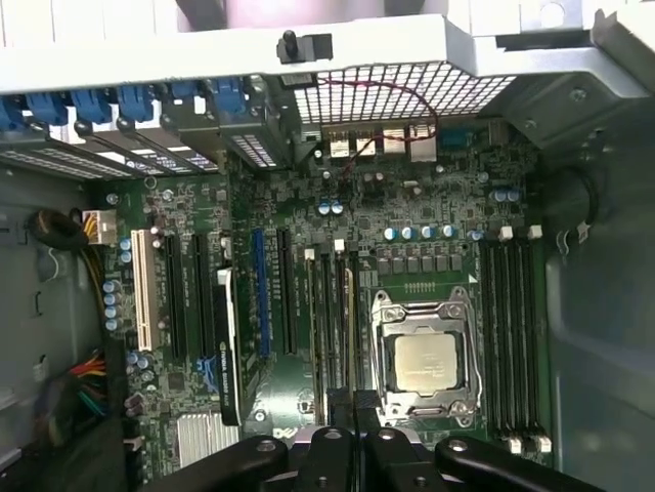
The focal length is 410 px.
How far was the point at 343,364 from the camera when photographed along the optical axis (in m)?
0.293

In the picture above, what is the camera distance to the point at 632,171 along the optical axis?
0.667 ft

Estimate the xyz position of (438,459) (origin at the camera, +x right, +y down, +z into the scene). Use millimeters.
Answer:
(28, 52, 101)

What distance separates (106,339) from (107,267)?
5.3 cm

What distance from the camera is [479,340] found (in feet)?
0.961

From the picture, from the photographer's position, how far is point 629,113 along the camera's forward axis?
0.173 metres

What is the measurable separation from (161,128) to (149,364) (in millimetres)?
184

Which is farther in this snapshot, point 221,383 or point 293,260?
point 293,260

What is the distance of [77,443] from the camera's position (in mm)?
233

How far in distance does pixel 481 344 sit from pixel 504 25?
211mm

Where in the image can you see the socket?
(426, 364)

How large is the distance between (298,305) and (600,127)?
209 mm

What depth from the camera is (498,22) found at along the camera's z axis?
0.157 meters

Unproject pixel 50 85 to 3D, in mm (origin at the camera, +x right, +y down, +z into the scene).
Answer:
(-99, -60, 144)

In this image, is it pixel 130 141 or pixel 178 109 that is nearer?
pixel 178 109

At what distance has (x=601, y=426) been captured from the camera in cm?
24.0

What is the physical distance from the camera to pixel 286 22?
30.6 cm

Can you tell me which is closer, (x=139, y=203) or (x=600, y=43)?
(x=600, y=43)
